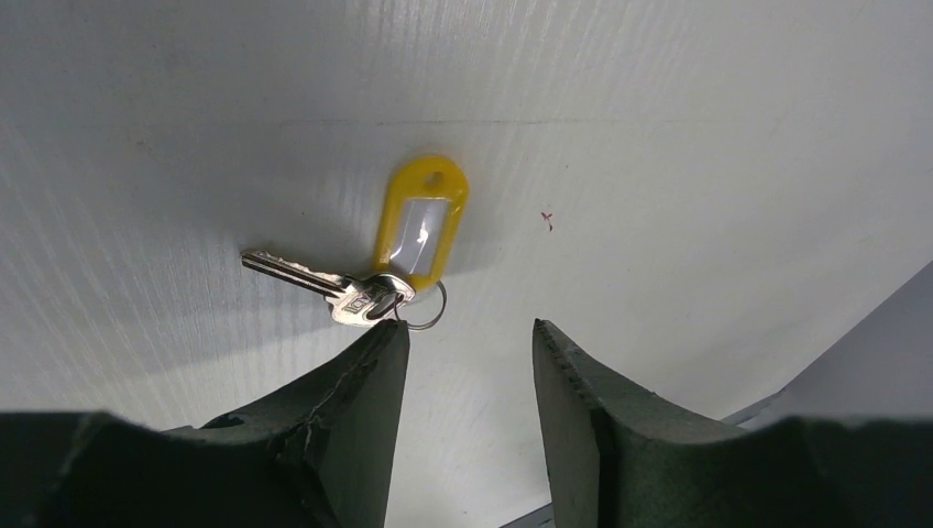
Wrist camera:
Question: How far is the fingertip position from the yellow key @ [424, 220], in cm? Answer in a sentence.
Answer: The straight-line distance between the gripper tips and the yellow key @ [424, 220] is 3.6 cm.

